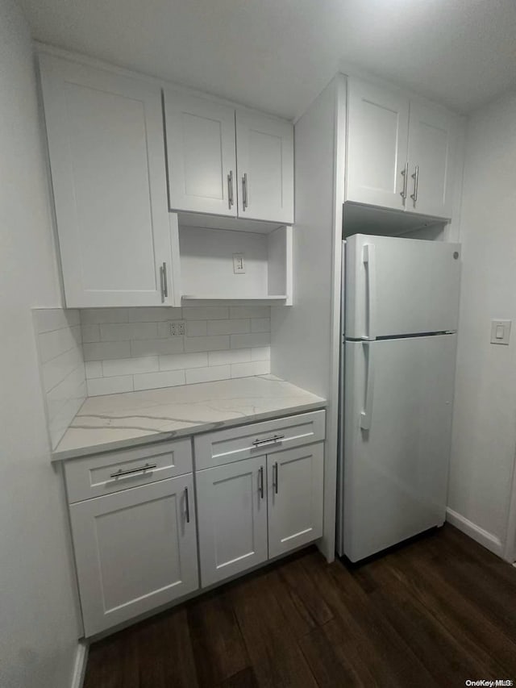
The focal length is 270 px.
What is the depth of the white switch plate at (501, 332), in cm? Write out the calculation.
Edge pixels: (500, 320), (500, 345)
Physical span ≈ 13.3 cm
Span in the image = 345 − 320 = 25 px
Distance from the camera = focal length × physical span ÷ span in the image = 270 × 13.3 ÷ 25 = 143.6 cm
